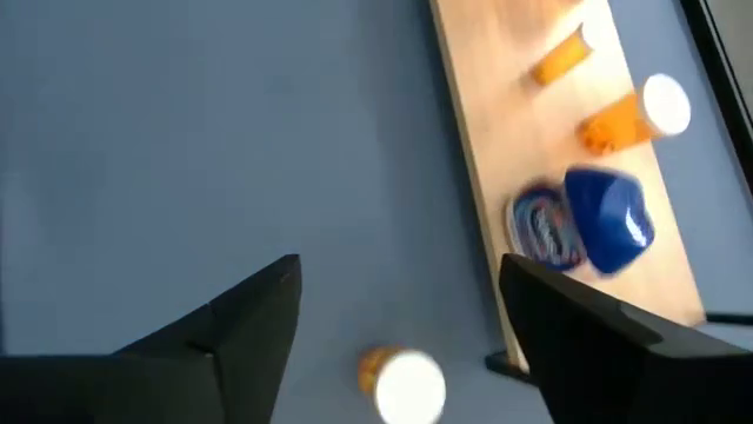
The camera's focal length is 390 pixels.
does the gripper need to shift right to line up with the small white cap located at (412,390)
yes
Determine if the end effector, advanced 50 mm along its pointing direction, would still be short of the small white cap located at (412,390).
yes
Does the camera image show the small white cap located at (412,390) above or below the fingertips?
below
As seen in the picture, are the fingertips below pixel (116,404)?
no
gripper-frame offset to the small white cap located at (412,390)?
right by 12 mm, down by 131 mm, forward by 86 mm
